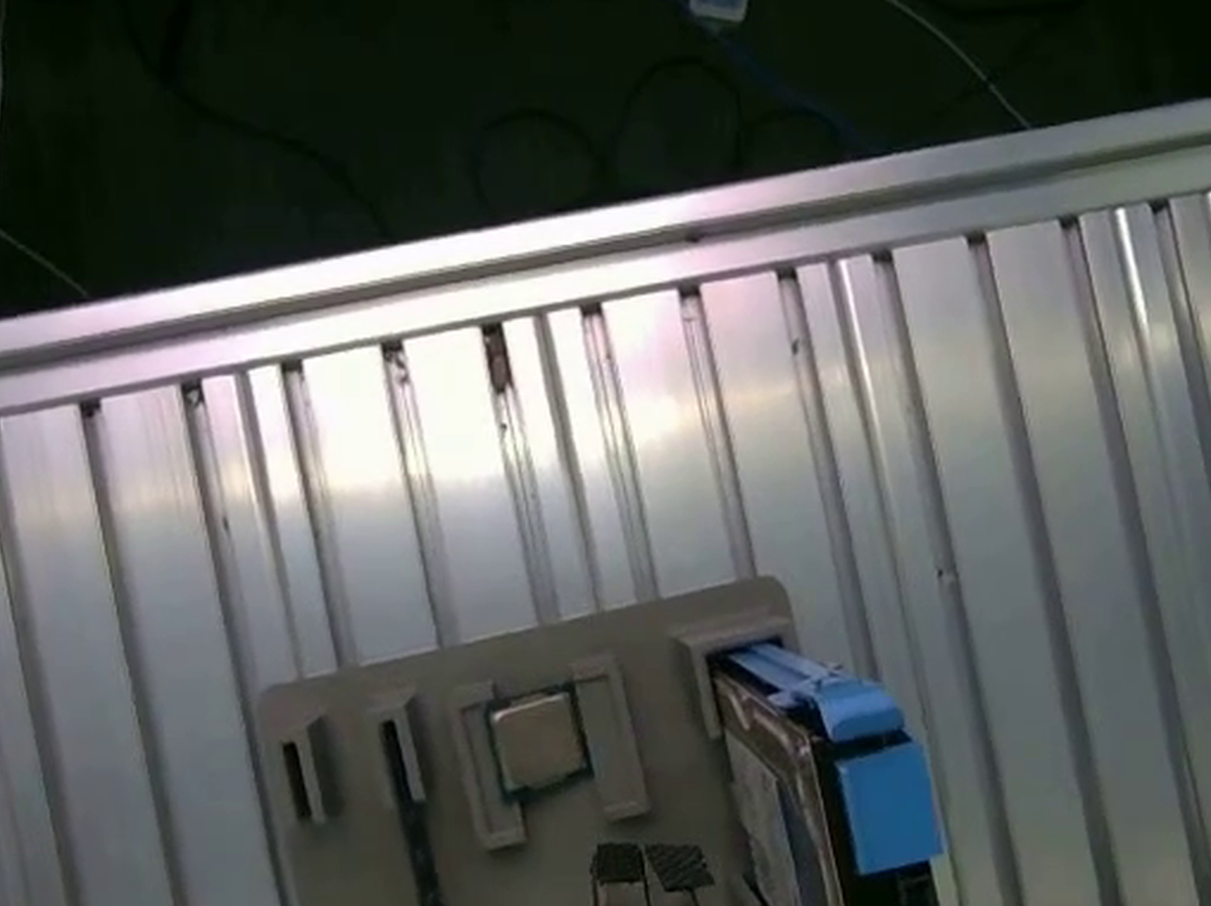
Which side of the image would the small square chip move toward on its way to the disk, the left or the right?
right
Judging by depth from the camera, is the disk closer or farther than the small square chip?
closer
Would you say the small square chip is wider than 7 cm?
No.
